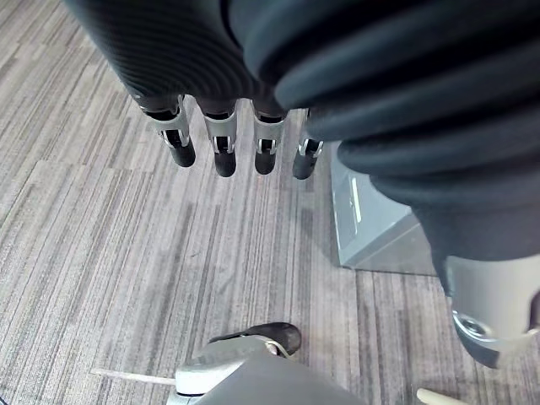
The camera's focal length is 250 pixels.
The distance from the camera to the point at x=419, y=300 is 22.8 inches.
The distance from the camera to the point at x=165, y=83 is 2.7 inches.
The distance from the camera to the point at x=469, y=367 is 20.7 inches.
The distance from the camera to the point at x=292, y=300 is 22.0 inches.
